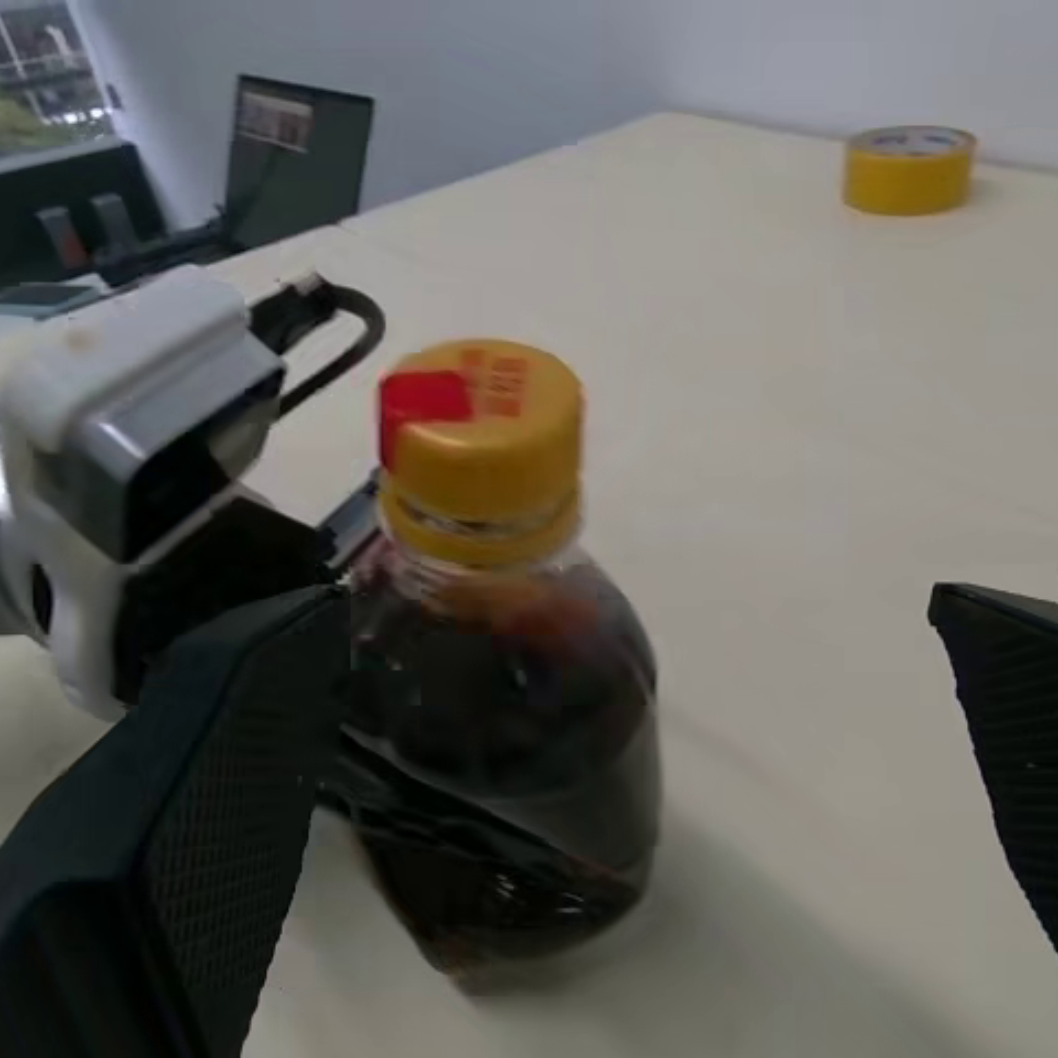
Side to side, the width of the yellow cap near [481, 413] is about 0.03 metres.
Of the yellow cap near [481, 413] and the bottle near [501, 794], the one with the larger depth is the bottle.
